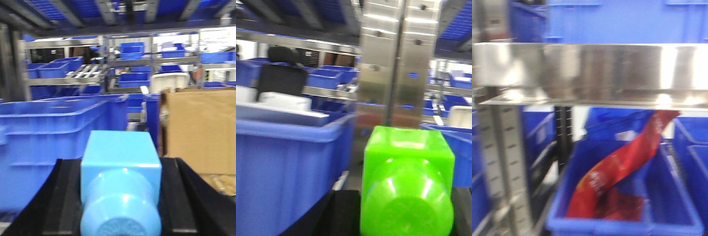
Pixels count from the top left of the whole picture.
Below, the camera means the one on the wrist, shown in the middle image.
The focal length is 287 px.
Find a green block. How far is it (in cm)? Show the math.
Location: (408, 168)
Opposite edges: (361, 201), (453, 205)
Span in the image = √((453 - 361)² + (205 - 201)²) = 92 px
Actual span ≈ 2.8 cm
Depth = focal length · actual span / span in the image = 287 · 2.8 / 92 = 8.7 cm
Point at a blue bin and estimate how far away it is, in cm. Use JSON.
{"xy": [282, 168], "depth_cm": 35.9}
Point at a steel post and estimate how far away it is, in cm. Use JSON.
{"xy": [398, 64], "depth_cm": 41.1}
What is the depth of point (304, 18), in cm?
95.2
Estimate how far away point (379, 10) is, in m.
0.390
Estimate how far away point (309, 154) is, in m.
0.359
